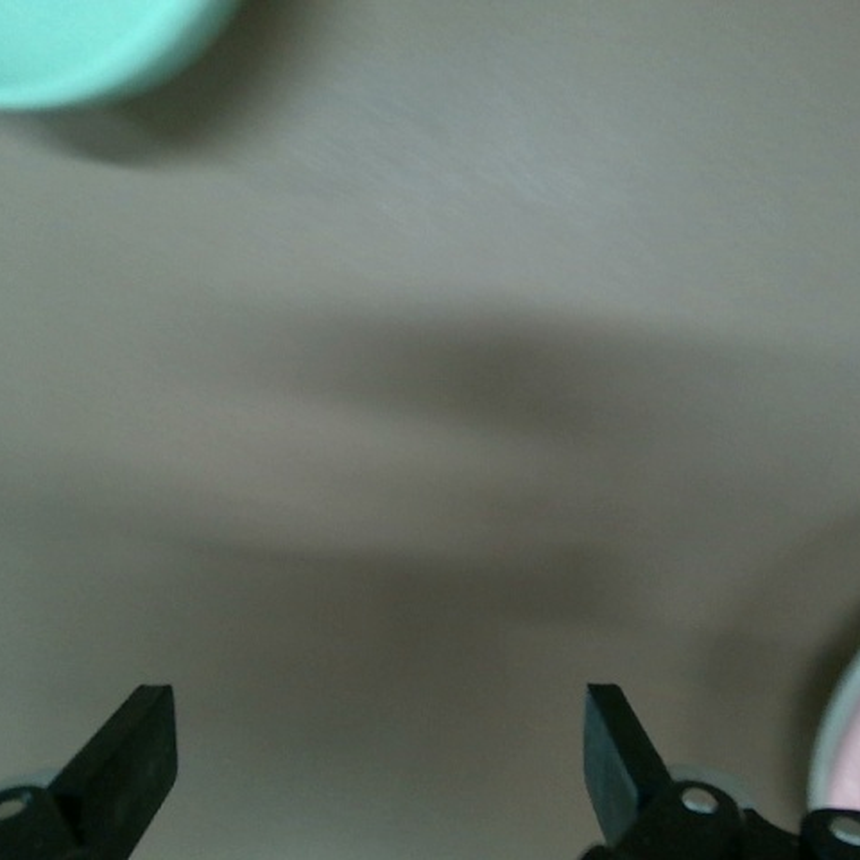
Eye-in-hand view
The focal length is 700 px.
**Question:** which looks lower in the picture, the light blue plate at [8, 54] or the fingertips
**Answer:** The fingertips.

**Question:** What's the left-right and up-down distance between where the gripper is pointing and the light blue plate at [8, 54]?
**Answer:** Left 111 mm / up 170 mm.

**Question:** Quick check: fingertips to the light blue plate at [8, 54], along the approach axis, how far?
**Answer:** Around 51 mm.

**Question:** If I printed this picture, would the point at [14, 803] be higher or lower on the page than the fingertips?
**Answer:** Lower.

